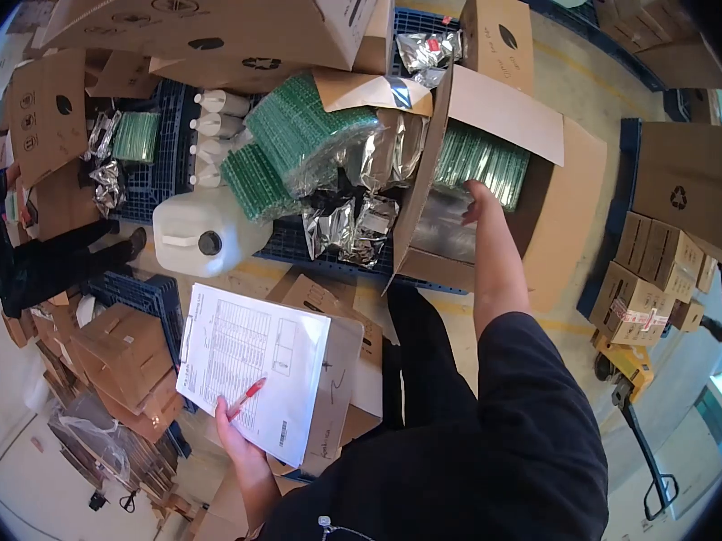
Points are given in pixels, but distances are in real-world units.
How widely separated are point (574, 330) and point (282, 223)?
1.617 metres

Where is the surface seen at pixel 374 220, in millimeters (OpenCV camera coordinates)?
(47, -165, 917)

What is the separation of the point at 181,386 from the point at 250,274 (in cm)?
93.9

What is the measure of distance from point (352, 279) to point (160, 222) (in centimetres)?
80.7

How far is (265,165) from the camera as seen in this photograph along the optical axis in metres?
0.712

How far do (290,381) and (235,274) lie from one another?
3.672 feet

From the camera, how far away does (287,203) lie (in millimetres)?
746

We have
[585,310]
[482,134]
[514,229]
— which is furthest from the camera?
[585,310]

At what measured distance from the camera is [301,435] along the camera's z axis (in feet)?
1.019

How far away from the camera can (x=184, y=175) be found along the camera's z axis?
1.107 m

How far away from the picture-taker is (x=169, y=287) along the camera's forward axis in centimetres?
129.8

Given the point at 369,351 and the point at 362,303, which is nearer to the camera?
the point at 369,351

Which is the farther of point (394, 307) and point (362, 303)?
point (362, 303)

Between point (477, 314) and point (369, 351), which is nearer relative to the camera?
point (477, 314)

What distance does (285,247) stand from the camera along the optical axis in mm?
1069

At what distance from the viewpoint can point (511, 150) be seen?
582 mm

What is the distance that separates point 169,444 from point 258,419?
261.7 centimetres

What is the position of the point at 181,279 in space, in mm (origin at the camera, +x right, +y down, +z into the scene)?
(-991, 47, 1304)

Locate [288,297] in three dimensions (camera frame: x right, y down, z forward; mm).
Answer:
(-195, 72, 736)

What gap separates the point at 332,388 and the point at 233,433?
0.628ft

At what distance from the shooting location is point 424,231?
2.539ft

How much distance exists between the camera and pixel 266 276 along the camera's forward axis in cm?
131.2

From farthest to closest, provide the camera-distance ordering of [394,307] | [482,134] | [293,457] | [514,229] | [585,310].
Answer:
[585,310] → [394,307] → [514,229] → [482,134] → [293,457]
